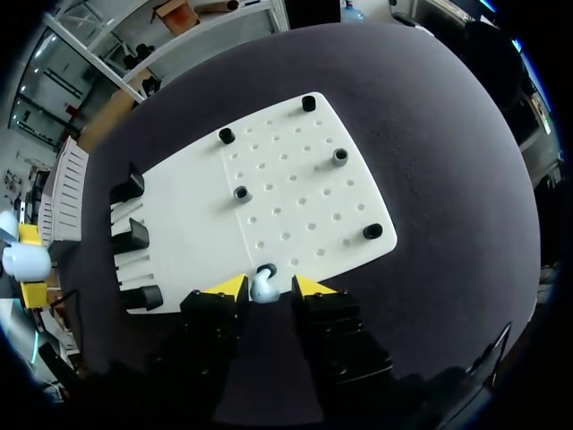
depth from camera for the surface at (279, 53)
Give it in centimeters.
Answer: 19.8
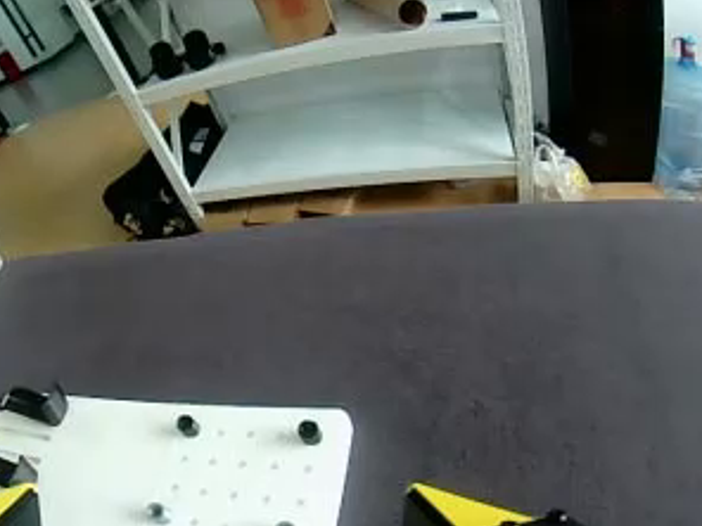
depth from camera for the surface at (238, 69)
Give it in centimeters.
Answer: 130.4
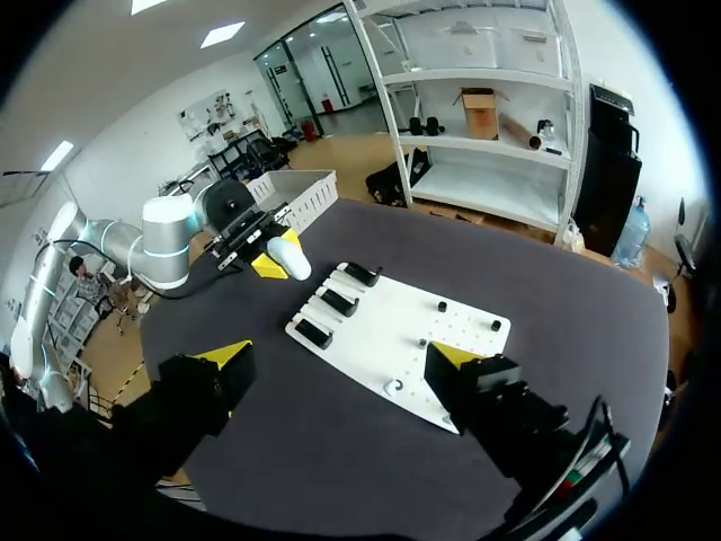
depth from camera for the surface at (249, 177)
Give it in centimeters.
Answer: 326.1
